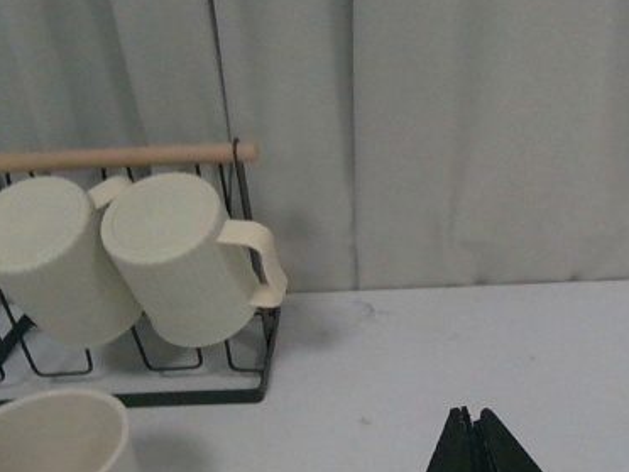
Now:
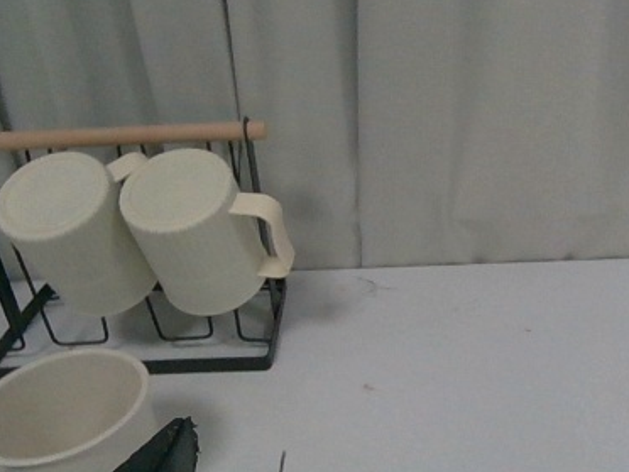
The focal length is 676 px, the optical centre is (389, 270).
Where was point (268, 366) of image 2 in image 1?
[259, 398]
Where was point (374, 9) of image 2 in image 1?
[371, 23]
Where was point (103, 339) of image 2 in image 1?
[87, 369]
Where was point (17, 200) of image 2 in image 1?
out of view
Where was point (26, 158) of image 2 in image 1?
[6, 180]
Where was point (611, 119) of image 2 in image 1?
[619, 137]
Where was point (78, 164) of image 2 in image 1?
[58, 190]
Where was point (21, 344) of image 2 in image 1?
[0, 375]
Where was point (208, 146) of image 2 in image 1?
[197, 168]
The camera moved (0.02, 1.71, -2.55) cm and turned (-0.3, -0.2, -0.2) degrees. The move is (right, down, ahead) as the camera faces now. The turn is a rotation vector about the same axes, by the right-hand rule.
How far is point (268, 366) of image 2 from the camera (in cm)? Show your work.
Same point in image 1: (259, 398)
Lens distortion: small
Without the rotation = (259, 398) rotated by (0.3, 0.2, 0.2) degrees = (261, 394)
Disparity in y = 394 - 366 = 28 px
Pixels from centre = 394 - 270 = 124 px
Depth = (focal length * move down - pixels from centre * move ahead) / disparity = (676 * 1.71 - 124 * (-2.55)) / 28 = (1155.96 - (-316.2)) / 28 = 1472.16 / 28 = 52.6 cm
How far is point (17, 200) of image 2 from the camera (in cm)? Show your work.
Same point in image 1: out of view, so can't triangulate
Depth by eye: about 43.2 cm
